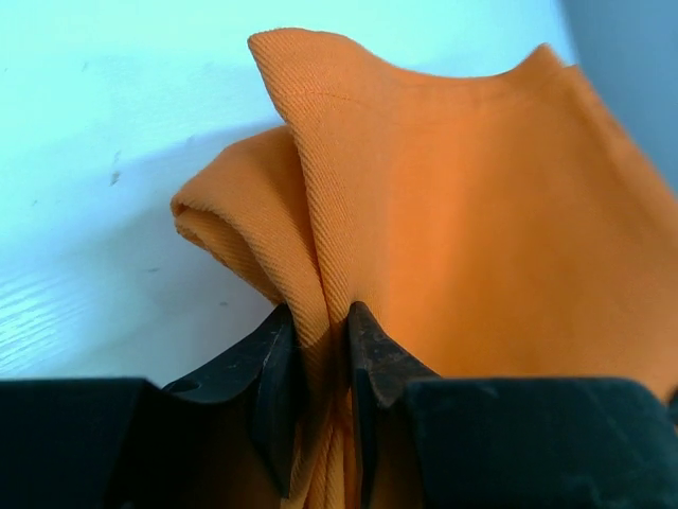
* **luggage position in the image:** No luggage visible.
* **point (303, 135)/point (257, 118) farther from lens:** Point (257, 118).
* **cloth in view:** True.
